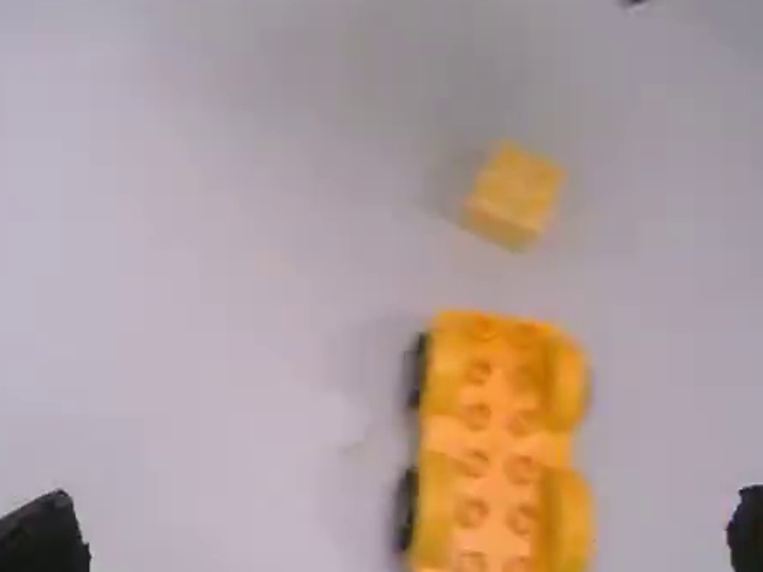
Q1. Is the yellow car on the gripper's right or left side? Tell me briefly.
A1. Right, judging by the image.

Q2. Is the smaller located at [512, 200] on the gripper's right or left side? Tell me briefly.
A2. Right, judging by the image.

